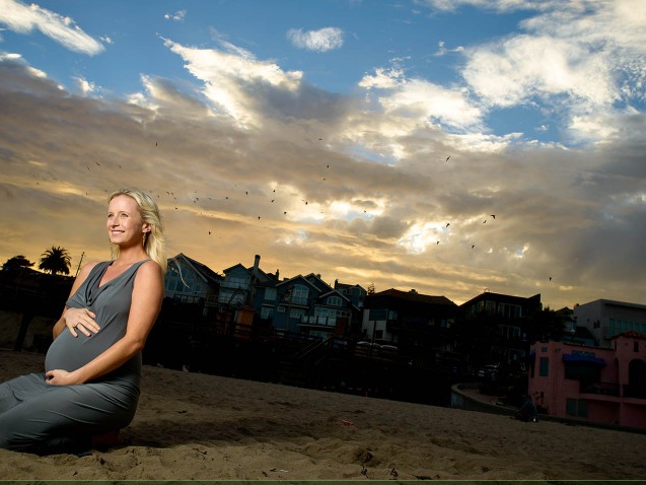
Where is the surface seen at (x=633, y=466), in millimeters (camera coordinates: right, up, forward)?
(4692, -3377, 7146)

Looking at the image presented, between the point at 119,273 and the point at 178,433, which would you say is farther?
the point at 178,433

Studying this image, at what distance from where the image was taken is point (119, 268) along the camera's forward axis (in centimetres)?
386

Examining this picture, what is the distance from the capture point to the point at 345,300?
54.4m

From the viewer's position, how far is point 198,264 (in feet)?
181

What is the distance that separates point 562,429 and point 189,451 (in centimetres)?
1387

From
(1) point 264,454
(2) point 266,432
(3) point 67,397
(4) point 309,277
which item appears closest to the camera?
(3) point 67,397

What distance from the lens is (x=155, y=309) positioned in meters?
3.61

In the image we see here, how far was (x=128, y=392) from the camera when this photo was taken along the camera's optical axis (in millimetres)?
3646

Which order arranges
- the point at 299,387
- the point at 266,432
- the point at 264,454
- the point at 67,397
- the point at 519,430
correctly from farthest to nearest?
the point at 299,387
the point at 519,430
the point at 266,432
the point at 264,454
the point at 67,397

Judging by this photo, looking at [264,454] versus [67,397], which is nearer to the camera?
[67,397]

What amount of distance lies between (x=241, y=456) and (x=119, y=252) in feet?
6.76

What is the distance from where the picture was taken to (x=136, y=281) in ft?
11.8

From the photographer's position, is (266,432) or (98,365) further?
(266,432)

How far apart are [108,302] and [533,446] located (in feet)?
26.0

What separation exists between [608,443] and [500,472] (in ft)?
26.8

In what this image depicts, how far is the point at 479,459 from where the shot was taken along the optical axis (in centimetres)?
547

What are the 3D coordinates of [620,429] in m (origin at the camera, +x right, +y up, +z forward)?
(13.53, -8.51, 21.46)

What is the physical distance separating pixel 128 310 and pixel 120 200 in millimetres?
938

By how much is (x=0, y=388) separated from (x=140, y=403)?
11.2ft

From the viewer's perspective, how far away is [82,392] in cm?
339

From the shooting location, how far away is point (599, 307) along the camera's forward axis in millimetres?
49720

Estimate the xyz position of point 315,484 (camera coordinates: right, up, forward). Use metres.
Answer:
(-0.05, -1.79, 3.58)
